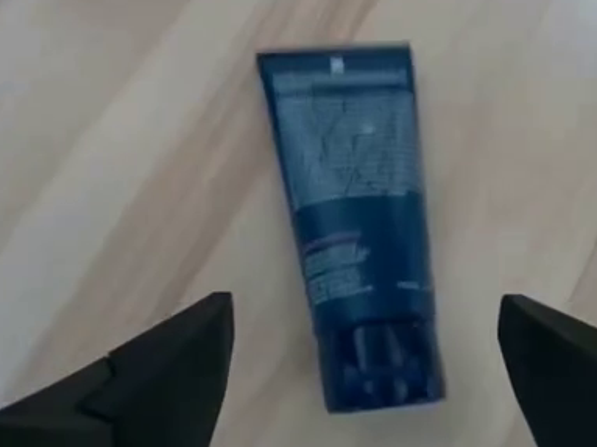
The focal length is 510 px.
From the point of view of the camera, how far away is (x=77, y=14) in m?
0.150

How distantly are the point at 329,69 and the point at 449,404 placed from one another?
0.096 m

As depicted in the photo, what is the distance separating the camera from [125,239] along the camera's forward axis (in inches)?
5.40

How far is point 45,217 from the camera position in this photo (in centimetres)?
13.7

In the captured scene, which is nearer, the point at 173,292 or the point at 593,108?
the point at 173,292

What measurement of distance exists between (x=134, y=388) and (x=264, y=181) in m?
0.085

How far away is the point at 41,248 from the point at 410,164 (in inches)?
3.91

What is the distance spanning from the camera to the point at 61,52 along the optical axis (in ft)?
0.484

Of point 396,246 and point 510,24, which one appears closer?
point 396,246

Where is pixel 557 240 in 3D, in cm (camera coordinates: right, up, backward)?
(7.7, -0.5, -14.6)

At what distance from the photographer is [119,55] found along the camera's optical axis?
5.85 inches

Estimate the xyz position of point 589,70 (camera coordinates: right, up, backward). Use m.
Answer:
(0.095, 0.050, -0.159)

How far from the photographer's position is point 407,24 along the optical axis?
15.8cm

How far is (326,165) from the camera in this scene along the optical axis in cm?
13.0

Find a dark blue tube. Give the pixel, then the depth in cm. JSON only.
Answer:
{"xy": [351, 201], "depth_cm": 12.7}

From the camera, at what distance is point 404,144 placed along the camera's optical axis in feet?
0.436

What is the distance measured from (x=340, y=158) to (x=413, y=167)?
0.80 inches
